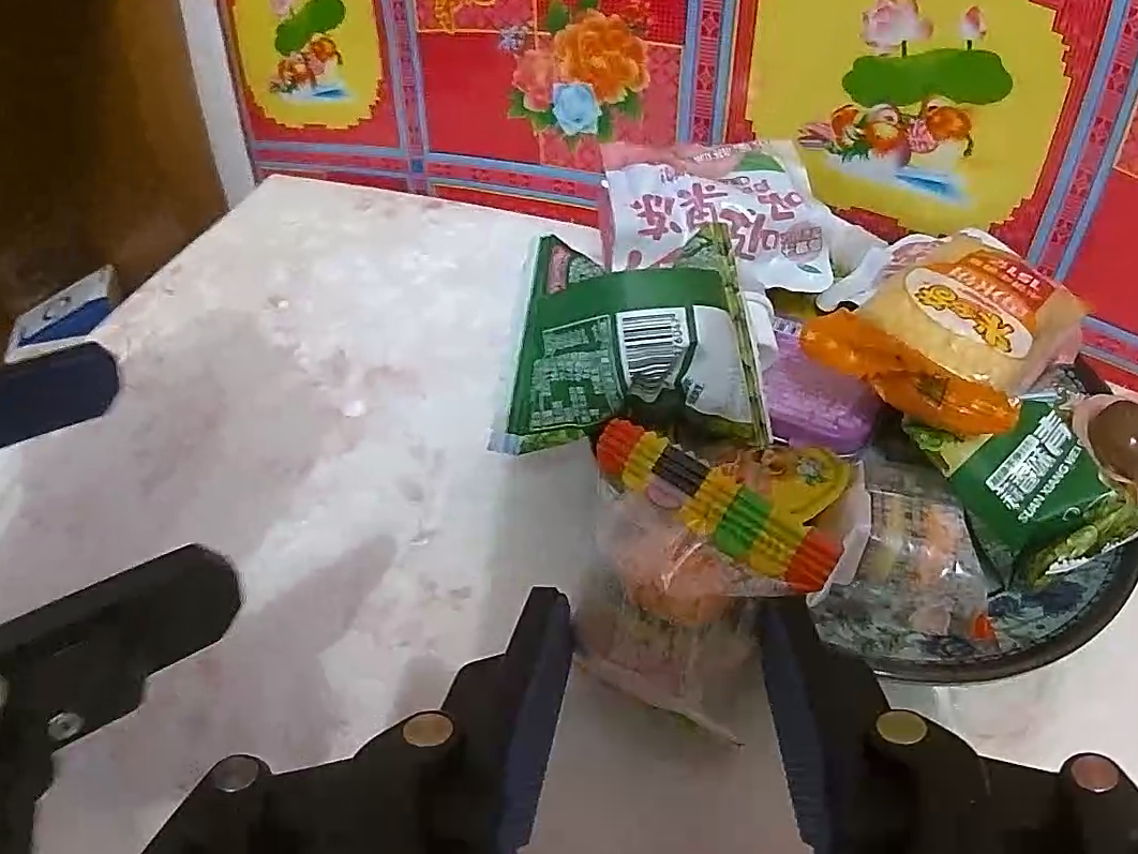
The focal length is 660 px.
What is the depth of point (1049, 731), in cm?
12.9
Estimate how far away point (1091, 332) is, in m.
0.232
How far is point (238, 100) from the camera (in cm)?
29.7
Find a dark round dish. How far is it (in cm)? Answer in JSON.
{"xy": [1039, 626], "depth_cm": 13.3}
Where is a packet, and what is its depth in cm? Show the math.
Pixel: (664, 336)
Edge pixels: (514, 341), (750, 334)
Size in the image = sqrt((750 - 514)^2 + (341 - 334)^2) = 236 px
True size ≈ 5.4 cm
Depth = focal length * true size / size in the image = 660 * 5.4 / 236 = 15.1 cm
